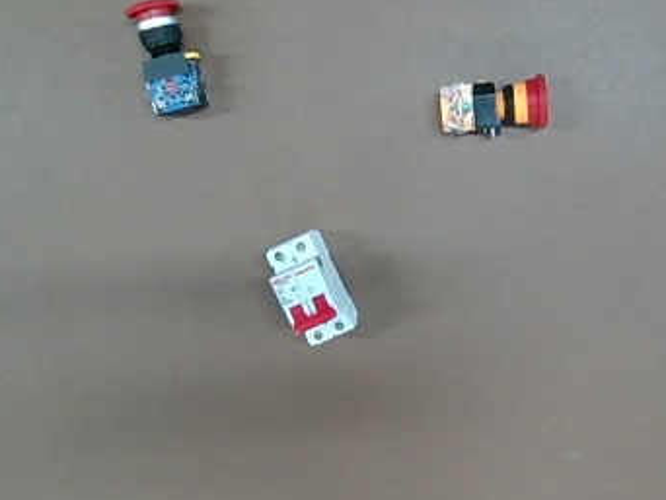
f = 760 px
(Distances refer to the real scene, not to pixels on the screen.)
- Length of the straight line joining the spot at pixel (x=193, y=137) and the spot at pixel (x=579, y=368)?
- 348 mm
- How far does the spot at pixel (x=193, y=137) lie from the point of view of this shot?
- 595 mm
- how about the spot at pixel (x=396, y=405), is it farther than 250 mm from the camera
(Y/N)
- Y
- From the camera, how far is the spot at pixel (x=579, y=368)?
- 573 mm
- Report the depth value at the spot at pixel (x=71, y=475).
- 648 mm
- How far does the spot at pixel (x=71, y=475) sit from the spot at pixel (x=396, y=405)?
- 279 mm
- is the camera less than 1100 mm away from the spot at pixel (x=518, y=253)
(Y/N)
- Y
